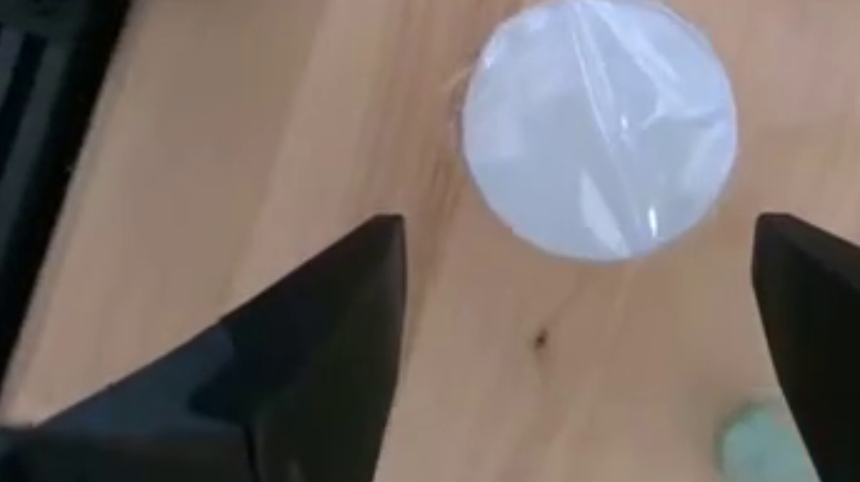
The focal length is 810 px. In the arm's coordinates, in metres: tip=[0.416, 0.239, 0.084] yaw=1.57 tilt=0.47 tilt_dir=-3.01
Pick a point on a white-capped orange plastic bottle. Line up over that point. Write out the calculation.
White-capped orange plastic bottle: at (603, 128)
Spot straight below the gripper: (584, 250)
Gap right in the picture ≈ 0.004 m
Gap up in the picture ≈ 0.020 m
Picture right, in the arm's axes = (cos(yaw), sin(yaw)) = (cos(1.57), sin(1.57)) = (0.001, 1.000)
Picture up, in the arm's axes = (-sin(yaw), cos(yaw)) = (-1.000, 0.001)
Move = gap right × picture right + gap up × picture up = 0.004 × (0.001, 1.000) + 0.020 × (-1.000, 0.001) = (-0.020, 0.004) m
Target = tip + move = (0.416, 0.239) + (-0.020, 0.004) = (0.396, 0.243) m
Length of the move = √((-0.020)² + 0.004²) = 0.02040 m
Lined up before the move (within 0.02 m)? 0.02040 ≥ 0.02, so no
